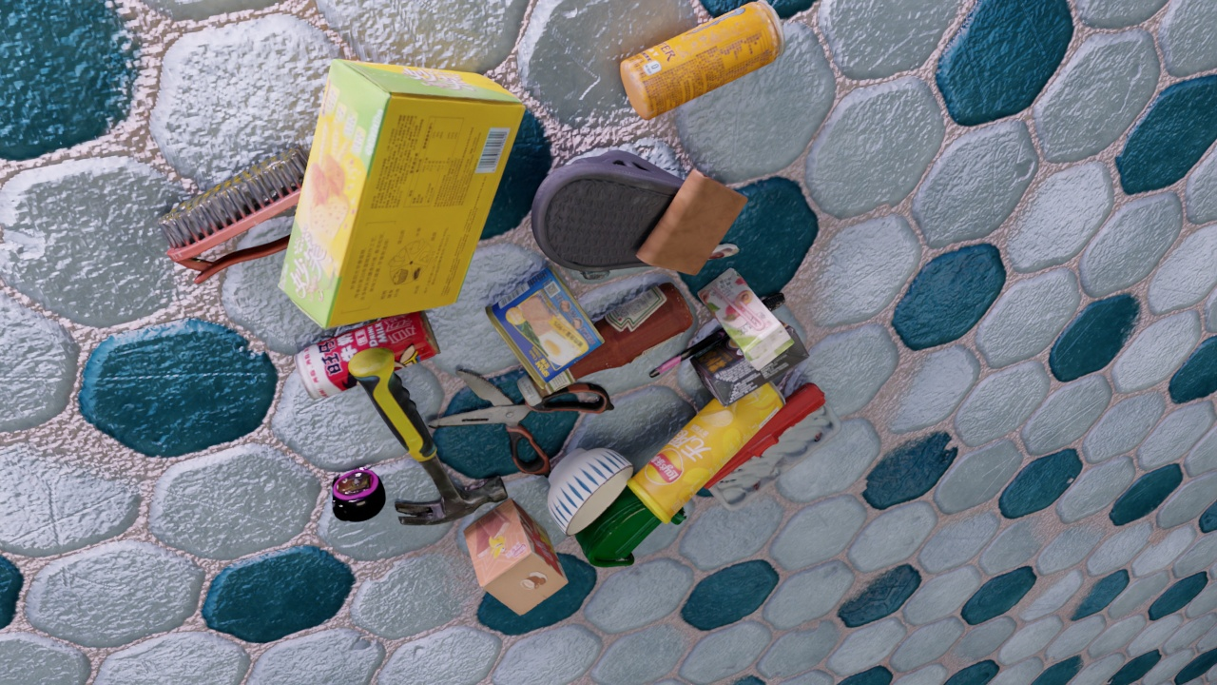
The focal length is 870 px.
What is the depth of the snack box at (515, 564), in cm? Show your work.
Edges: (482, 515), (541, 602)
Actual size across the line of sight ≈ 13.2 cm
Size in the image = √((541 - 482)² + (602 - 515)²) = 105 px
Depth = focal length · actual size / size in the image = 870 · 13.2 / 105 = 109.4 cm
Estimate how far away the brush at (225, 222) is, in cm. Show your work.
Edges: (160, 227), (307, 158)
Actual size across the line of sight ≈ 13.8 cm
Size in the image = √((307 - 160)² + (227 - 158)²) = 162 px
Depth = focal length · actual size / size in the image = 870 · 13.8 / 162 = 74.1 cm
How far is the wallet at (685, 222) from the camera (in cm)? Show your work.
Edges: (719, 182), (662, 268)
Actual size across the line of sight ≈ 10.4 cm
Size in the image = √((719 - 662)² + (268 - 182)²) = 103 px
Depth = focal length · actual size / size in the image = 870 · 10.4 / 103 = 87.8 cm
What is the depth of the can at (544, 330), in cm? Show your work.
Edges: (508, 292), (572, 381)
Actual size across the line of sight ≈ 11.5 cm
Size in the image = √((572 - 508)² + (381 - 292)²) = 110 px
Depth = focal length · actual size / size in the image = 870 · 11.5 / 110 = 91.0 cm
